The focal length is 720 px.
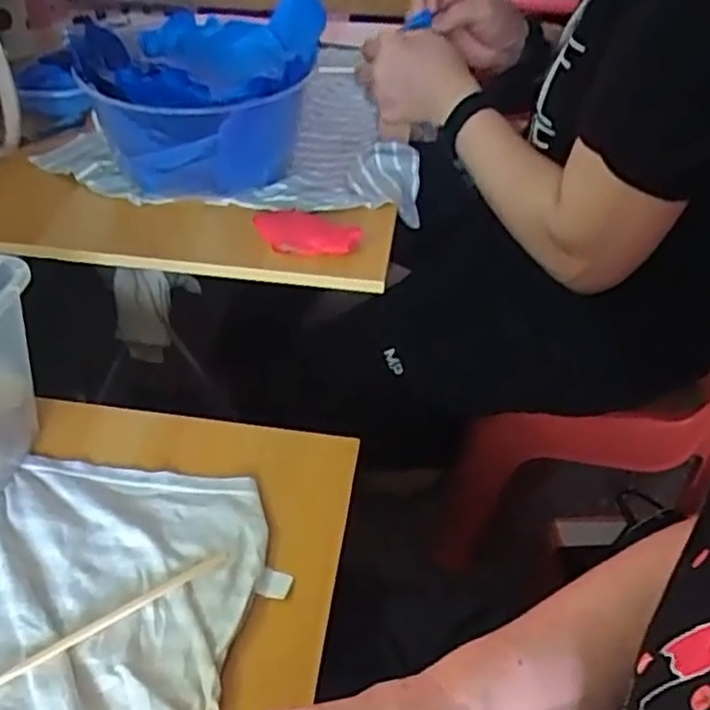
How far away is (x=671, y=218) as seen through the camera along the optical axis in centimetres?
63.2

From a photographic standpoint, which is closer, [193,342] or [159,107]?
[159,107]

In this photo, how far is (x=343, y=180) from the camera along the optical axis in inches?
29.68

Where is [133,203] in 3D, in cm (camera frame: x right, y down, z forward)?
(-22.0, -14.6, 71.4)

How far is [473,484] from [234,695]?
520mm

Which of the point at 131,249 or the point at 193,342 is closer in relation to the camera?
the point at 131,249

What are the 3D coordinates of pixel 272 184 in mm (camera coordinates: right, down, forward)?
(-84, -165, 735)

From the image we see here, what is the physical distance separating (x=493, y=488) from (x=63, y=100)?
66.3 cm

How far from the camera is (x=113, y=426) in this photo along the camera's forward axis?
21.85 inches

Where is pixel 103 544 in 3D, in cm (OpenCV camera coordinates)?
(-17.2, 13.0, 46.7)

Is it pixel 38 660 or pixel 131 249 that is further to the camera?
pixel 131 249

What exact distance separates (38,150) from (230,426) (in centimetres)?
42.9

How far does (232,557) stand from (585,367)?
1.486ft

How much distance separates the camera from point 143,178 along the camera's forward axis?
708mm

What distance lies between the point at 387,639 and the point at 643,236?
40.0 centimetres

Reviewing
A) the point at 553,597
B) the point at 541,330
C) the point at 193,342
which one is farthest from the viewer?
the point at 193,342

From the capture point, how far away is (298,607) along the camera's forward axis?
446 millimetres

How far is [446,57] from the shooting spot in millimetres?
755

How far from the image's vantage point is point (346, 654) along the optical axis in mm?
441

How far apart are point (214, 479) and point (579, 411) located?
0.442 metres

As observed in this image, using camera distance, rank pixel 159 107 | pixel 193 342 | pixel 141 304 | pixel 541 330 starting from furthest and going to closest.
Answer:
1. pixel 193 342
2. pixel 141 304
3. pixel 541 330
4. pixel 159 107

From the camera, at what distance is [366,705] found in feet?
0.991

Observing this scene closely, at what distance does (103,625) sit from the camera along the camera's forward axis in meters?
0.420
